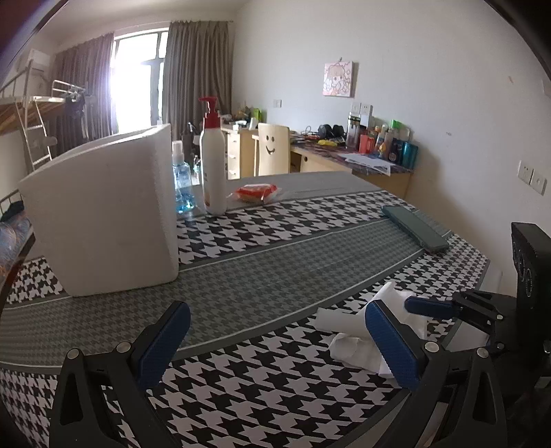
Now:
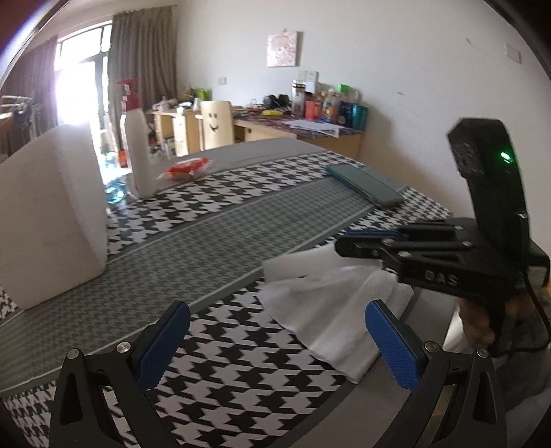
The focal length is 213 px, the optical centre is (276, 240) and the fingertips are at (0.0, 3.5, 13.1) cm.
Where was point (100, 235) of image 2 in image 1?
[174, 243]
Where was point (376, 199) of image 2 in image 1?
[426, 244]
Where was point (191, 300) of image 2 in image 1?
[268, 318]
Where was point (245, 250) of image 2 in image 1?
[316, 279]
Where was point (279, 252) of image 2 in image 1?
[346, 285]
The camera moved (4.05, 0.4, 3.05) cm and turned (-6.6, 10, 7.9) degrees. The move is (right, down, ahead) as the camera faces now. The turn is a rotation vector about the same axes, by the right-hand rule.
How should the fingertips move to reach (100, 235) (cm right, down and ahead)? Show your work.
In image 1: (174, 243)
Lens distortion: too large to triangulate
Depth by eye ≈ 18.4 cm
Right of the camera ≈ -20.6 cm
Down from the camera ≈ -0.6 cm
From the fingertips = (right, down, depth) - fingertips = (-20.6, -0.6, 18.4) - (0.0, 3.5, 13.1) = (-20.6, -4.1, 5.3) cm
Would the fingertips close on that exact spot? no
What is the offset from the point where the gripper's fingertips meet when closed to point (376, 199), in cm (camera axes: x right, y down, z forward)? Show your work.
In image 1: (426, 244)
Lens distortion: too large to triangulate
Depth by eye ≈ 31.0 cm
Right of the camera ≈ 16.0 cm
Down from the camera ≈ -6.6 cm
From the fingertips = (right, down, depth) - fingertips = (16.0, -6.6, 31.0) - (0.0, 3.5, 13.1) = (16.0, -10.1, 17.9) cm
Would the fingertips close on that exact spot? no
